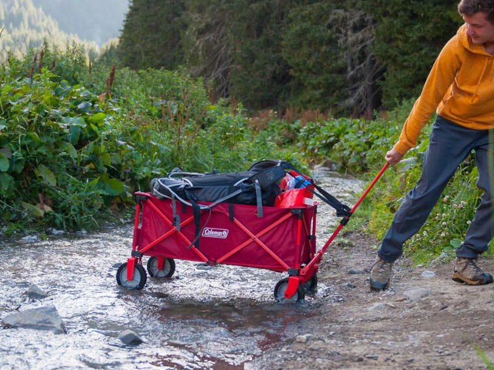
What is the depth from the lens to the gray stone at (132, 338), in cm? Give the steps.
Opposite edges: (118, 338), (141, 338)
Actual size across the view ≈ 13.2 cm
Apparent size = 141 - 118 = 23 px
Focal length ≈ 620 px
Depth = focal length · actual size / apparent size = 620 · 13.2 / 23 = 355.8 cm
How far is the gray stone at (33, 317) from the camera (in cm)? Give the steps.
Opposite edges: (1, 321), (65, 328)
Actual size across the view ≈ 37.6 cm
Apparent size = √((65 - 1)² + (328 - 321)²) = 64 px
Depth = focal length · actual size / apparent size = 620 · 37.6 / 64 = 364.2 cm
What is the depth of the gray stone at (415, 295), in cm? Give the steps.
Opposite edges: (404, 295), (431, 291)
Actual size across the view ≈ 19.0 cm
Apparent size = √((431 - 404)² + (295 - 291)²) = 27 px
Depth = focal length · actual size / apparent size = 620 · 19.0 / 27 = 436.3 cm
